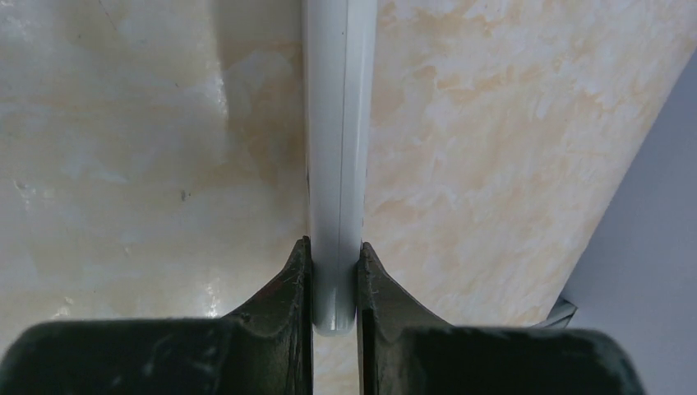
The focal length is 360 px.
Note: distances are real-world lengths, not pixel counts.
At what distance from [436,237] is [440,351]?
206 millimetres

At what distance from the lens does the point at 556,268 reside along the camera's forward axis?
38.1 centimetres

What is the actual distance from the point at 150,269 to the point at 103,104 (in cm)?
6.4

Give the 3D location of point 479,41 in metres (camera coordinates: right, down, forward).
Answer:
(0.065, -0.079, 0.177)

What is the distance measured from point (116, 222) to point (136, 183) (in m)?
0.016

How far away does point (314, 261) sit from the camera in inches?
4.63

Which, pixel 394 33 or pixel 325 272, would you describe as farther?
pixel 394 33

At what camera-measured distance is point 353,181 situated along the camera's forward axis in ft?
0.348

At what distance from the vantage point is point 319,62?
0.091 m

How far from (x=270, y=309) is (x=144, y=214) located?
0.076 metres

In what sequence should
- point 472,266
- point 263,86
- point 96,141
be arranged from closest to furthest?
point 96,141 → point 263,86 → point 472,266

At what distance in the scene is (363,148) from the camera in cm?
10.4

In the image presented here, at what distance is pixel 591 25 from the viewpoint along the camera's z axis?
0.221m

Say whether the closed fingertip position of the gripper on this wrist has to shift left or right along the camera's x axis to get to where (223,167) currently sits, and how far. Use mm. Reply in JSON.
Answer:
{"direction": "left", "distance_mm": 44}

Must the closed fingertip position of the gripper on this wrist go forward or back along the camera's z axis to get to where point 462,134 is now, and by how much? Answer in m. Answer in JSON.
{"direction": "forward", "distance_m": 0.052}

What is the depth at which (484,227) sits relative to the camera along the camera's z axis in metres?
0.260

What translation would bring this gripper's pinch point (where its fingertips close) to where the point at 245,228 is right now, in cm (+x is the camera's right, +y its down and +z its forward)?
(-4.0, -0.8, 0.3)

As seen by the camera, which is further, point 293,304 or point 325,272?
point 325,272

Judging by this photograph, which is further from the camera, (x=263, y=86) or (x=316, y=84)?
(x=263, y=86)

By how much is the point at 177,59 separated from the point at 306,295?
8.4cm

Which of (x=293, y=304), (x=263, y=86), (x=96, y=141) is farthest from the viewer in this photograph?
(x=263, y=86)

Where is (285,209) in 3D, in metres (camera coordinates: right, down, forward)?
(-0.028, 0.004, 0.160)

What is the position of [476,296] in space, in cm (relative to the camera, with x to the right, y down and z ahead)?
(11.0, 8.3, 30.4)

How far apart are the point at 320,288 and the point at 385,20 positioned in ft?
0.364

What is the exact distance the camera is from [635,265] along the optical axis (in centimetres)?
40.6

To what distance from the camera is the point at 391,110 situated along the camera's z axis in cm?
16.7

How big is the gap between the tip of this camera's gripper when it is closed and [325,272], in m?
0.030
